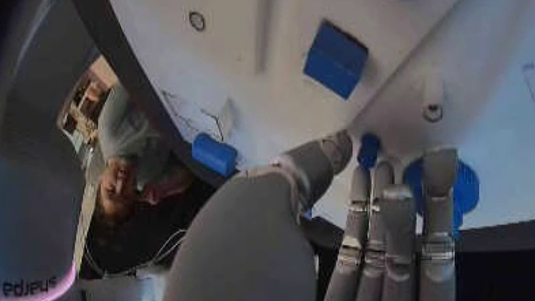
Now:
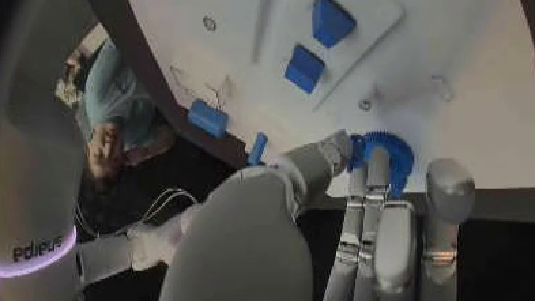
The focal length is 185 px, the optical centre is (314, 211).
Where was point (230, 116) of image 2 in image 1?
[239, 151]
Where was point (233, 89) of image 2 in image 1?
[239, 116]
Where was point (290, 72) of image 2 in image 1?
[314, 65]
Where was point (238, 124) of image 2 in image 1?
[249, 159]
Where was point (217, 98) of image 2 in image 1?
[218, 127]
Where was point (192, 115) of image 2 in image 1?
[196, 150]
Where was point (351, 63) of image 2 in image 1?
[413, 45]
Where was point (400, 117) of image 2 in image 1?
[471, 132]
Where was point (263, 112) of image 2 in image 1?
[276, 142]
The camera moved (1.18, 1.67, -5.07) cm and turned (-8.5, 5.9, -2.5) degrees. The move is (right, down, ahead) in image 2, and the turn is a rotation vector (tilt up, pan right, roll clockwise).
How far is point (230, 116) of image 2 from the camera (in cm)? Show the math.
Match in image 1: (239, 151)
Lens distortion: too large to triangulate
Depth by eye ≈ 25.8 cm
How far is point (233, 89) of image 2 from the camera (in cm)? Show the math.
Match in image 1: (239, 116)
Lens distortion: too large to triangulate
Depth by eye ≈ 18.8 cm
